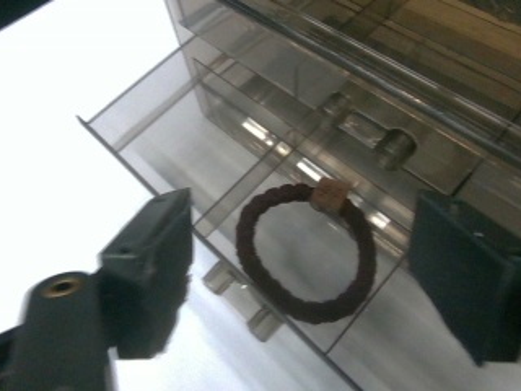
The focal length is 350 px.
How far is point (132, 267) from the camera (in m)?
0.07
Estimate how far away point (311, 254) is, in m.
0.19
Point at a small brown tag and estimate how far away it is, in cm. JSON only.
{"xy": [331, 193], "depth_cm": 15.5}
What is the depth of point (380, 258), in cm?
18.6
